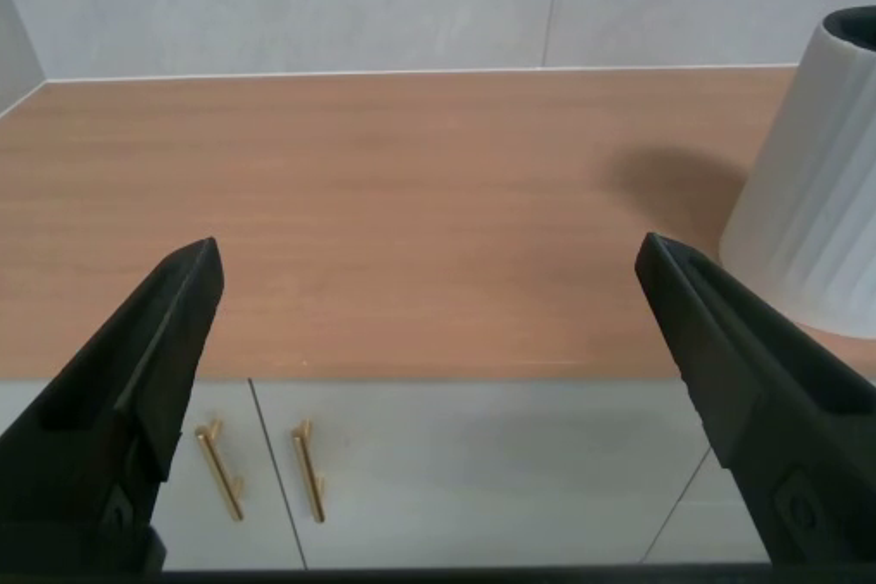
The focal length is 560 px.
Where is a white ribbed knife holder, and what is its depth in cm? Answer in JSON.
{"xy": [856, 171], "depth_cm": 36.1}
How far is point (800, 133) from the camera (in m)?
0.38
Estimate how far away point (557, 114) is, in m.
0.74
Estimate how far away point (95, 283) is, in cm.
49.4
